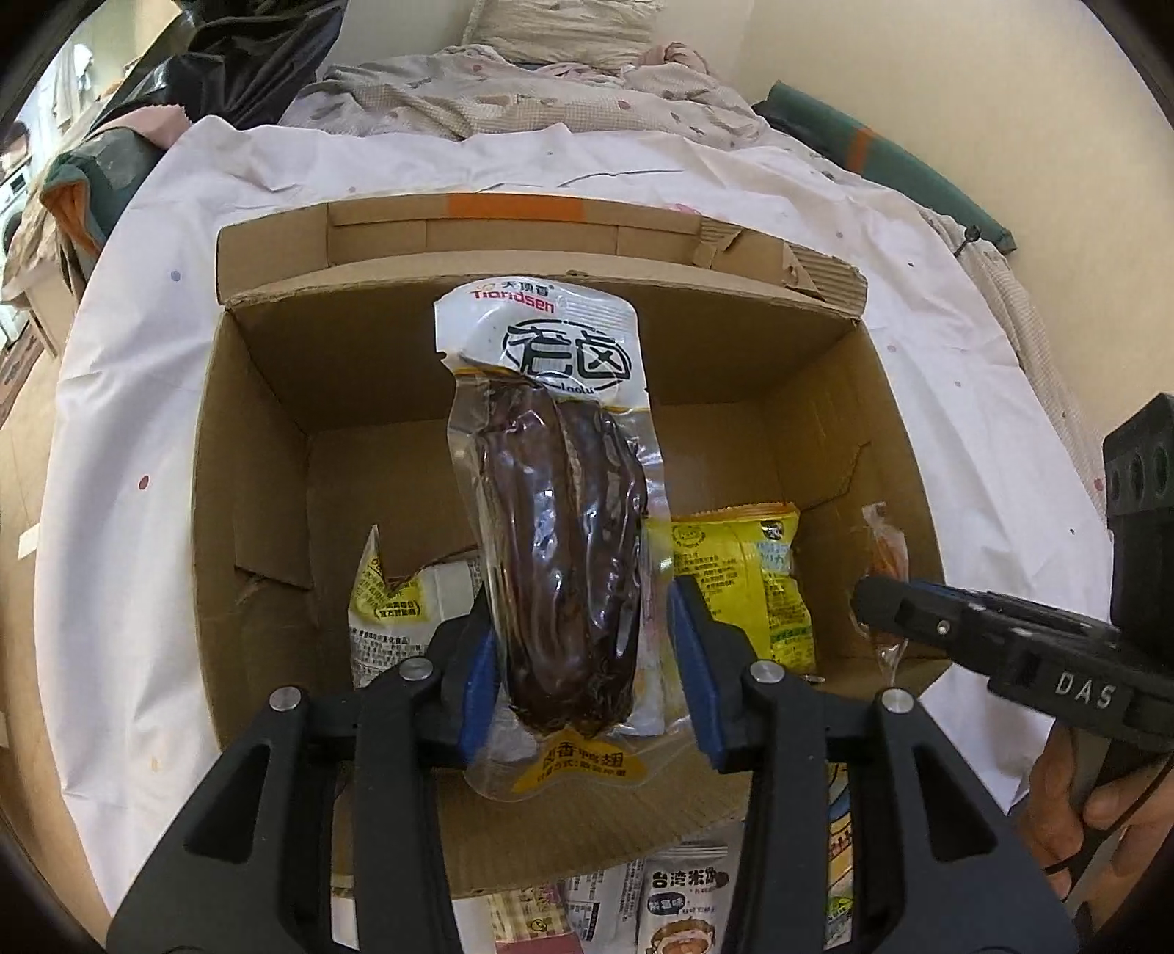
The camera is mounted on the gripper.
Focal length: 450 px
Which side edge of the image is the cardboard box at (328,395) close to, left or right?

left

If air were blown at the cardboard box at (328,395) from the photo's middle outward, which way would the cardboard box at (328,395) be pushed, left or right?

left

